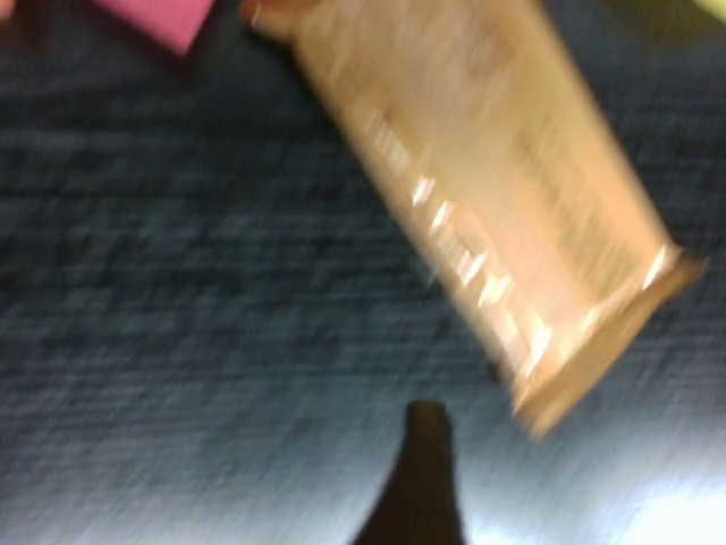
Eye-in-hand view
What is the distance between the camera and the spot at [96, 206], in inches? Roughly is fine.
7 inches.
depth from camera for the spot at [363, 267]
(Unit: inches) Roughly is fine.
7 inches.
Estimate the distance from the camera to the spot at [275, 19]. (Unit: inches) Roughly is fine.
7 inches.
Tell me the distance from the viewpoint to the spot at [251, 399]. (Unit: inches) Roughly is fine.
7 inches.
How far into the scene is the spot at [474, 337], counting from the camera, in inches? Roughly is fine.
8 inches.
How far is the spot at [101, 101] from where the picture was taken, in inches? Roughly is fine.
7 inches.
